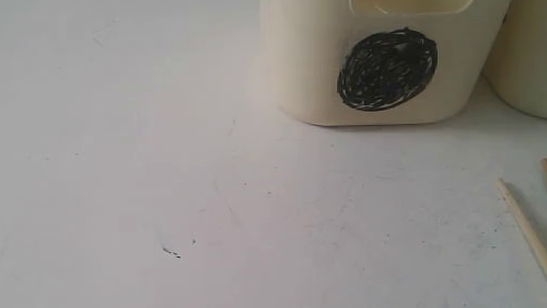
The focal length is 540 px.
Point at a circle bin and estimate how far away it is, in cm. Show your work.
Position in the image: (387, 58)
Edges: (266, 56), (486, 56)
Apparent size = 486 - 266 = 220 px
Actual size ≈ 15.7 cm
Depth = focal length × actual size / apparent size = 540 × 15.7 / 220 = 38.5 cm
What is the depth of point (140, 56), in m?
0.52
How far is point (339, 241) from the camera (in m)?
0.33
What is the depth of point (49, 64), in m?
0.51
